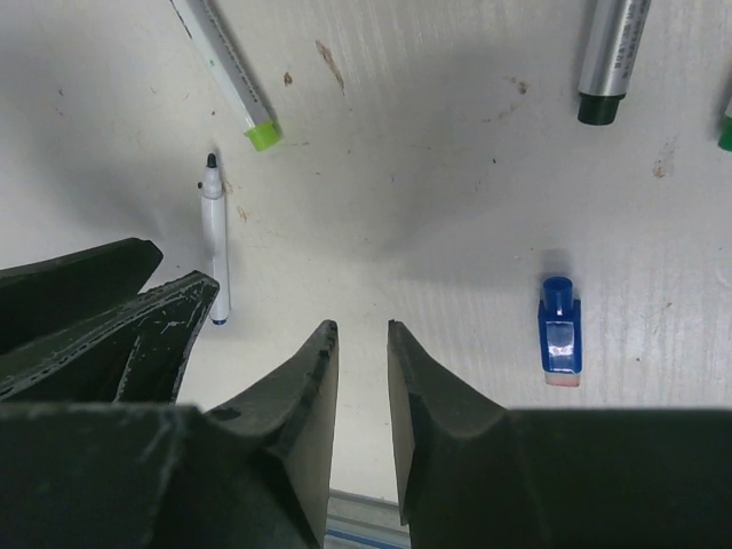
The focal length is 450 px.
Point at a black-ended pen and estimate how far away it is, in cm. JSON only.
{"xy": [619, 20], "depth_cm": 9.7}
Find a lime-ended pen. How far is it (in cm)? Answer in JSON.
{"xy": [237, 82], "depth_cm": 14.1}
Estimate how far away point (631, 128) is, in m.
0.114
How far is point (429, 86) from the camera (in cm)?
12.8
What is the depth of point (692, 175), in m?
0.115
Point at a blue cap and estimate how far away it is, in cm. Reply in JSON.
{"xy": [561, 331], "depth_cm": 14.3}
